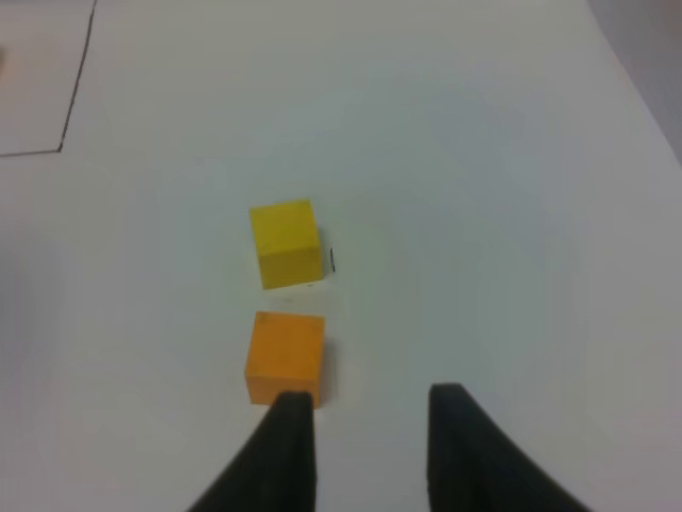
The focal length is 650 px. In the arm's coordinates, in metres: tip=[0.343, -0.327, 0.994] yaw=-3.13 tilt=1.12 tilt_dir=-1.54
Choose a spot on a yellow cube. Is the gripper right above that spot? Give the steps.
Yellow cube: at (285, 243)
Spot straight below the gripper: below the picture
Offset right in the picture ≈ -0.037 m
Offset up in the picture ≈ 0.219 m
Picture right, in the arm's axes = (cos(yaw), sin(yaw)) = (cos(-3.13), sin(-3.13)) = (-1.000, -0.012)
Picture up, in the arm's axes = (-sin(yaw), cos(yaw)) = (0.012, -1.000)
Move = offset right × picture right + offset up × picture up = -0.037 × (-1.000, -0.012) + 0.219 × (0.012, -1.000) = (0.040, -0.219) m
Goal = tip + move = (0.343, -0.327) + (0.040, -0.219) = (0.383, -0.546) m
Distance to move = √(0.040² + (-0.219)²) = 0.223 m
Lined up (within 0.02 m)? 0.223 ≥ 0.02, so no
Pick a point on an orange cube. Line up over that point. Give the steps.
Orange cube: at (285, 357)
Spot straight below the gripper: below the picture
Offset right in the picture ≈ -0.034 m
Offset up in the picture ≈ 0.140 m
Picture right, in the arm's axes = (cos(yaw), sin(yaw)) = (cos(-3.13), sin(-3.13)) = (-1.000, -0.012)
Picture up, in the arm's axes = (-sin(yaw), cos(yaw)) = (0.012, -1.000)
Move = offset right × picture right + offset up × picture up = -0.034 × (-1.000, -0.012) + 0.140 × (0.012, -1.000) = (0.036, -0.140) m
Goal = tip + move = (0.343, -0.327) + (0.036, -0.140) = (0.379, -0.467) m
Distance to move = √(0.036² + (-0.140)²) = 0.145 m
Lined up already (within 0.02 m)? 0.145 ≥ 0.02, so no
